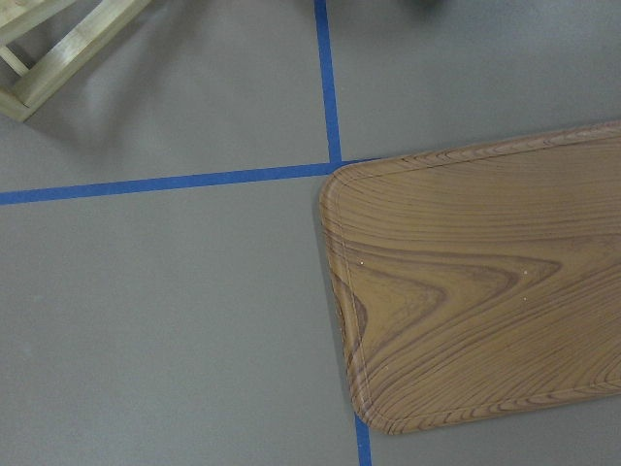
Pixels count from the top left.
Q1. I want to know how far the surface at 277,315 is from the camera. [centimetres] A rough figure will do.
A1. Approximately 37 centimetres

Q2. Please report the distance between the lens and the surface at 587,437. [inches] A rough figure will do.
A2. Approximately 14 inches

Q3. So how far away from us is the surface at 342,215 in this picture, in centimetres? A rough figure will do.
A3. Approximately 36 centimetres

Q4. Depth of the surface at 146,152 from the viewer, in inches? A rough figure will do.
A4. Approximately 15 inches

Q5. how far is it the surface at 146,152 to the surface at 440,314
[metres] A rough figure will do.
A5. Approximately 0.27 metres

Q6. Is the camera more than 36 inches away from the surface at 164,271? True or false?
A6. False

